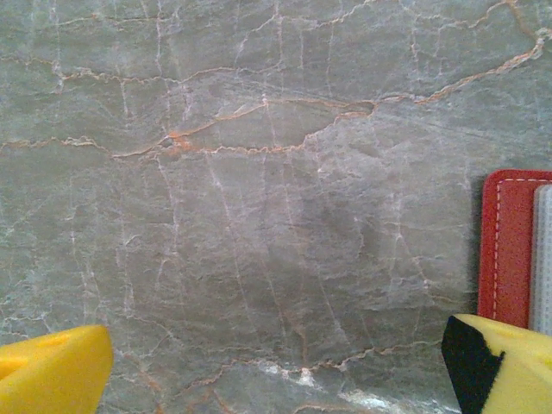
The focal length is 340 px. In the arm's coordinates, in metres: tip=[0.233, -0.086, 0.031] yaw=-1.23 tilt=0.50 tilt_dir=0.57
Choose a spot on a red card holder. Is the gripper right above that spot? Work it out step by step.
Red card holder: pixel (509, 189)
Going straight down, the gripper lands at: (285, 310)
Gap right in the image ≈ 0.070 m
Gap up in the image ≈ 0.040 m
Image right, in the arm's axes = (cos(yaw), sin(yaw)) = (cos(-1.23), sin(-1.23)) = (0.334, -0.942)
Image up, in the arm's axes = (-sin(yaw), cos(yaw)) = (0.942, 0.334)
Move = gap right · image right + gap up · image up = 0.070 · (0.334, -0.942) + 0.040 · (0.942, 0.334) = (0.061, -0.053) m
Target = tip + move = (0.233, -0.086) + (0.061, -0.053) = (0.294, -0.139) m
Distance to move = √(0.061² + (-0.053)²) = 0.081 m
Lined up (within 0.02 m)? 0.081 ≥ 0.02, so no
